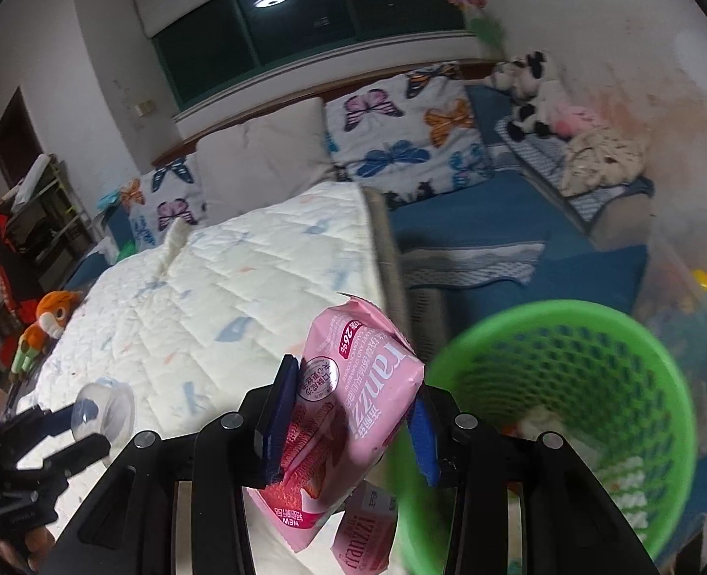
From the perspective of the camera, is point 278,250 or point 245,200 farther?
point 245,200

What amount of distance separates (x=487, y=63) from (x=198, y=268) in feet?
4.484

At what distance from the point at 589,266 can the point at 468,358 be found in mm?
638

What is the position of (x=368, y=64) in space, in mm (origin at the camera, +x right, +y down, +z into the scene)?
(95, -1317, 1424)

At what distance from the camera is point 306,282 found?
1.141 ft

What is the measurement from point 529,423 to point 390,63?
186.4 centimetres

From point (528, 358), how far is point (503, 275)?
1.444 ft

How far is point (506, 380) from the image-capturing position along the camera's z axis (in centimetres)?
28.2

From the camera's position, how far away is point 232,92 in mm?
1512

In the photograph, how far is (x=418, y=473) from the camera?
16.7 centimetres

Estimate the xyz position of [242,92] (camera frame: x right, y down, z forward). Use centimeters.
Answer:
(-69.9, -123.8, 151.6)

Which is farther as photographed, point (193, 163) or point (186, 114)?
point (186, 114)

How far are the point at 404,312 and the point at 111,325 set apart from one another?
0.512 meters

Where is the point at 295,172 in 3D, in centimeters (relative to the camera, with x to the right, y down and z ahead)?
(-21.2, -42.1, 103.2)

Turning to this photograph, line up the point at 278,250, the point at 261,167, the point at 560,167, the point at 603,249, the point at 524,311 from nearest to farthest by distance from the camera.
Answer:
the point at 524,311 → the point at 278,250 → the point at 603,249 → the point at 560,167 → the point at 261,167

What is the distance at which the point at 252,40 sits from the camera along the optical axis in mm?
1373

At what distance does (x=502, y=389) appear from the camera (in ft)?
0.962

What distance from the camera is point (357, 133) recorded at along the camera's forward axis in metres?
0.963

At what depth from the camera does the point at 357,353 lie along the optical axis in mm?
104

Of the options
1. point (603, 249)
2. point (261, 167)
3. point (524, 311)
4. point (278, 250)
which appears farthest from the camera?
point (261, 167)

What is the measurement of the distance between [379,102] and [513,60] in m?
0.682

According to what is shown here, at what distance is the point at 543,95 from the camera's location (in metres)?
0.717
